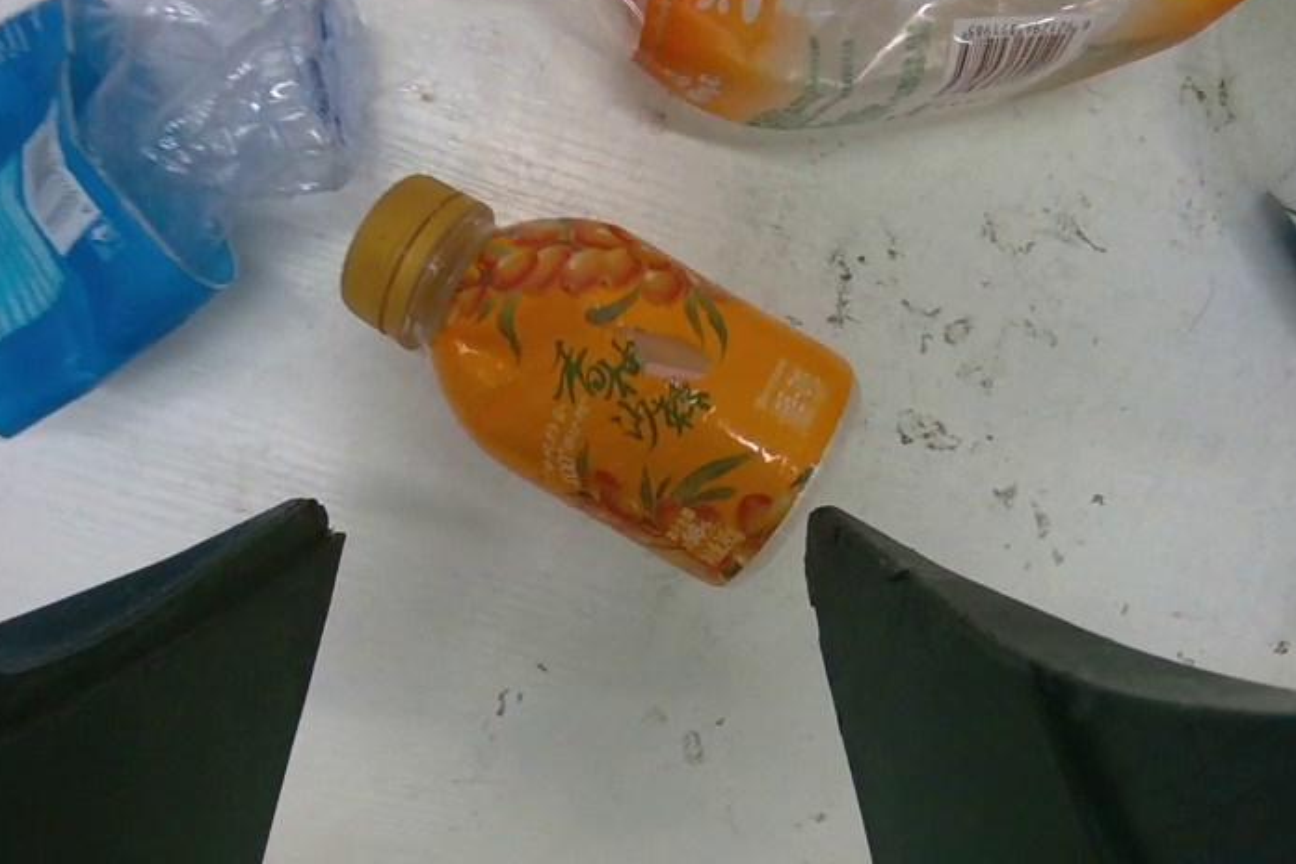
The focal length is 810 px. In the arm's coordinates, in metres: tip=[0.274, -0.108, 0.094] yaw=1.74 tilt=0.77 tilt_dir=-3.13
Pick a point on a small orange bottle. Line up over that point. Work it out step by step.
Small orange bottle: pixel (644, 394)
Where the gripper would land: (533, 450)
Gap right in the image ≈ 0.016 m
Gap up in the image ≈ 0.023 m
Image right, in the arm's axes = (cos(yaw), sin(yaw)) = (cos(1.74), sin(1.74)) = (-0.168, 0.986)
Image up, in the arm's axes = (-sin(yaw), cos(yaw)) = (-0.986, -0.168)
Move = gap right × image right + gap up × image up = 0.016 × (-0.168, 0.986) + 0.023 × (-0.986, -0.168) = (-0.025, 0.012) m
Goal = tip + move = (0.274, -0.108) + (-0.025, 0.012) = (0.249, -0.096) m
Distance to move = √((-0.025)² + 0.012²) = 0.028 m
Lined up before moving (within 0.02 m)? 0.028 ≥ 0.02, so no
